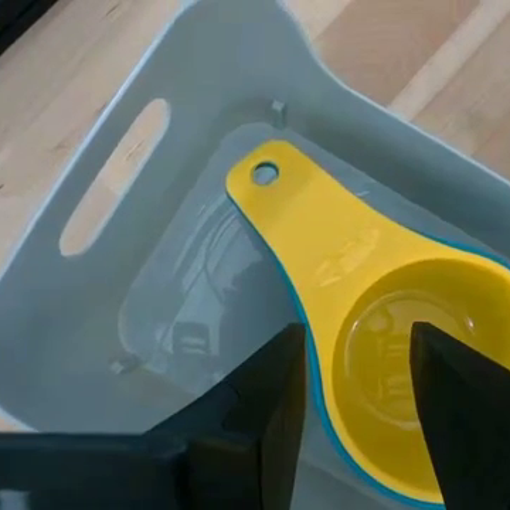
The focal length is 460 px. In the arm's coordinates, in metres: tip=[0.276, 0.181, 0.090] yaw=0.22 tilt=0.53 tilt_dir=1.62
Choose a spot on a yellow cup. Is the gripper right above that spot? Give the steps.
Yellow cup: at (377, 278)
Where the gripper would land: (334, 339)
Gap right in the picture ≈ 0.014 m
Gap up in the picture ≈ 0.020 m
Picture right, in the arm's axes = (cos(yaw), sin(yaw)) = (cos(0.22), sin(0.22)) = (0.976, 0.218)
Picture up, in the arm's axes = (-sin(yaw), cos(yaw)) = (-0.218, 0.976)
Move = gap right × picture right + gap up × picture up = 0.014 × (0.976, 0.218) + 0.020 × (-0.218, 0.976) = (0.009, 0.023) m
Goal = tip + move = (0.276, 0.181) + (0.009, 0.023) = (0.285, 0.204) m
Length of the move = √(0.009² + 0.023²) = 0.025 m
Lined up (within 0.02 m)? 0.025 ≥ 0.02, so no
